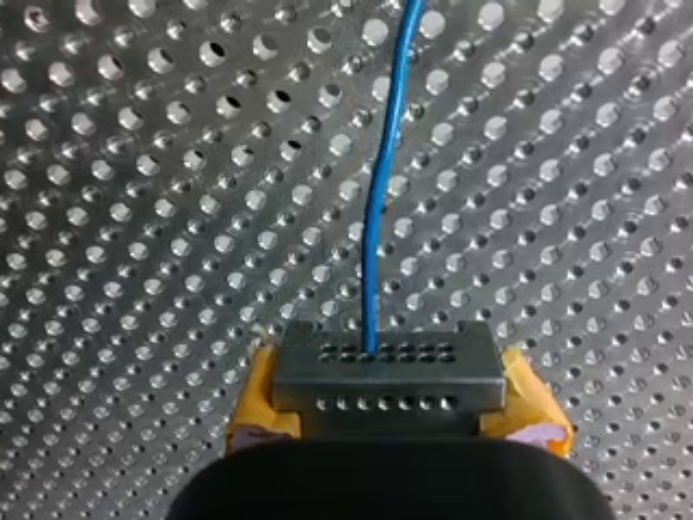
<question>Depth-wise, the spot at (96, 87) or the spot at (570, 362): which comes first?</question>
<answer>spot at (96, 87)</answer>
<question>Which is the more faraway one, the spot at (276, 96) or the spot at (191, 287)?</question>
<answer>spot at (191, 287)</answer>
<question>Report the depth value at the spot at (347, 256). Use millimetres. Number only.</question>
<answer>287</answer>
<question>Is the spot at (642, 92) farther from the camera than the spot at (202, 406), or is it the other way around?</question>
<answer>spot at (202, 406)</answer>
<question>I'm wondering how far the spot at (570, 362) is from the spot at (642, 92). Use millimetres. Number only.</question>
<answer>133</answer>
